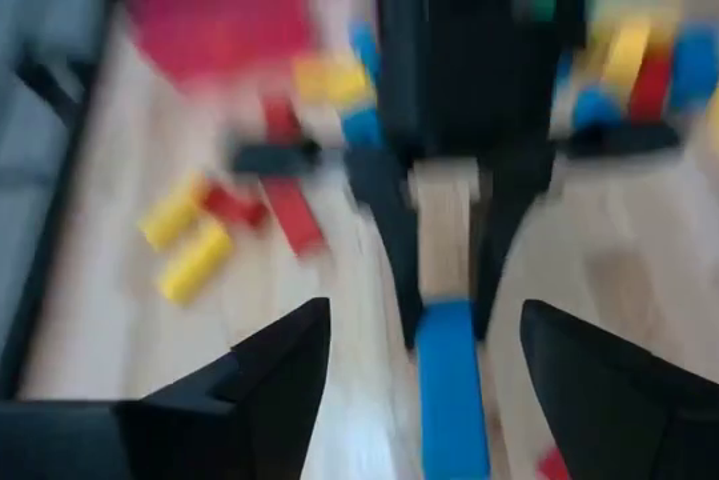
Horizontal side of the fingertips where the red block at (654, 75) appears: right
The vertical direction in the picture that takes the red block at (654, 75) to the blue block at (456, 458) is down.
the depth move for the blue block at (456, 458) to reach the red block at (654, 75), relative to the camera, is farther
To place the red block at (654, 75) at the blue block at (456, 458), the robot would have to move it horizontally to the left in the image.
